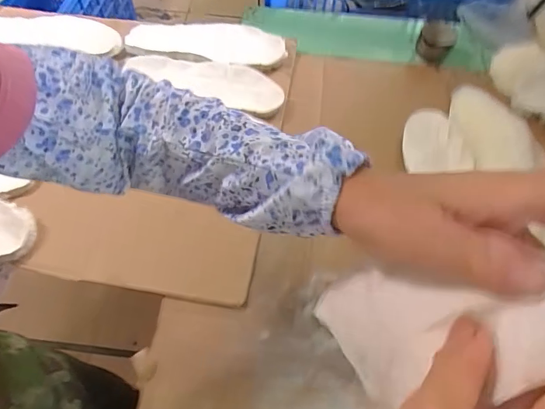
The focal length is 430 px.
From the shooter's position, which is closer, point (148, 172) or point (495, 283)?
point (495, 283)

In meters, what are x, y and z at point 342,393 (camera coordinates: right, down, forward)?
(0.073, 0.199, 0.460)

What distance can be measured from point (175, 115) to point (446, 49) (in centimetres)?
62.7

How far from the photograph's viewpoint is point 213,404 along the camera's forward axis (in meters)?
0.468

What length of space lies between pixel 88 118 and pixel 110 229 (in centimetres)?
30.1

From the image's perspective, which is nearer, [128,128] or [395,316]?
[395,316]

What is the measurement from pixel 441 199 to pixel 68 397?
0.485m

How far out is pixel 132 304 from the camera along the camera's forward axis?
1.135 meters

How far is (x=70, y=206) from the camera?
0.590 meters

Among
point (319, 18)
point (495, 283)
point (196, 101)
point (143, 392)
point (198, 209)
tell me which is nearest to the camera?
point (495, 283)

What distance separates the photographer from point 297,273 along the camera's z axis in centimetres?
56.1

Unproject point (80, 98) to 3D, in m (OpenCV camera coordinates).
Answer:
(-0.130, -0.072, 0.287)

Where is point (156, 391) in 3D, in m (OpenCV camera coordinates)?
(-0.130, 0.208, 0.476)

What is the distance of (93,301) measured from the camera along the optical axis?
111.4 centimetres

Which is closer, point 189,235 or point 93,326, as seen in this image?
point 189,235

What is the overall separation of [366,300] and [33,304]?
1059mm

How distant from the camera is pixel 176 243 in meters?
0.553

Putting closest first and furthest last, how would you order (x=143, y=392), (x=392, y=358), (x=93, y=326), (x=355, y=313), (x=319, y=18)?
(x=392, y=358)
(x=355, y=313)
(x=143, y=392)
(x=319, y=18)
(x=93, y=326)

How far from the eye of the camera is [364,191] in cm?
23.3

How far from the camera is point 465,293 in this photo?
0.711 ft

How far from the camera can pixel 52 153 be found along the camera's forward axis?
0.285 metres

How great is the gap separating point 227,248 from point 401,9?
642 millimetres

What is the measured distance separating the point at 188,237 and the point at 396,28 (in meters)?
0.590
